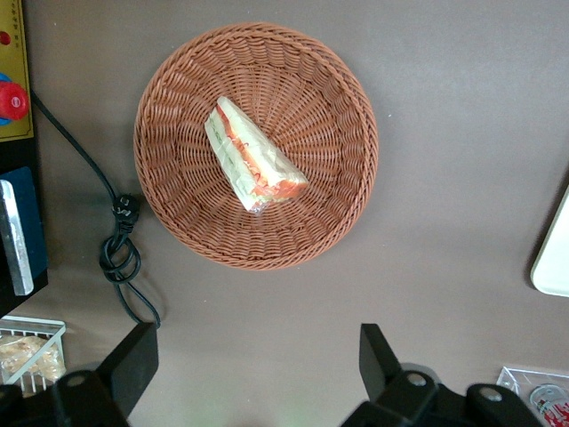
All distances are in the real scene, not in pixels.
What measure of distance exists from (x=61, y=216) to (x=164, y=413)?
401mm

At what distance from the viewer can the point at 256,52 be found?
396mm

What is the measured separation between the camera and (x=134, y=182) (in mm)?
488

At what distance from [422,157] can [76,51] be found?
0.465m

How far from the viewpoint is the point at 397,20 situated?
15.91 inches

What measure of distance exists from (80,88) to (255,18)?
24.5cm

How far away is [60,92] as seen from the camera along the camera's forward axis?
45.0 centimetres

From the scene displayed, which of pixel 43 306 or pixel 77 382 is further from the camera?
pixel 43 306

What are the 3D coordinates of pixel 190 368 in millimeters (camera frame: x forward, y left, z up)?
(597, 168, -262)

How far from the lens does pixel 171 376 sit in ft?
1.988

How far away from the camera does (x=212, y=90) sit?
1.409 ft

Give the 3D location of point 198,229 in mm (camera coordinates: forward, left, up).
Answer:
(468, 120, -15)

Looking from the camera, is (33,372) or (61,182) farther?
(33,372)

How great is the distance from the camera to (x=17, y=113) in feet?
1.369

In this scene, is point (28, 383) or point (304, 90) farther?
point (28, 383)

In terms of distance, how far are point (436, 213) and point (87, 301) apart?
1.832 feet

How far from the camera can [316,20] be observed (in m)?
0.408
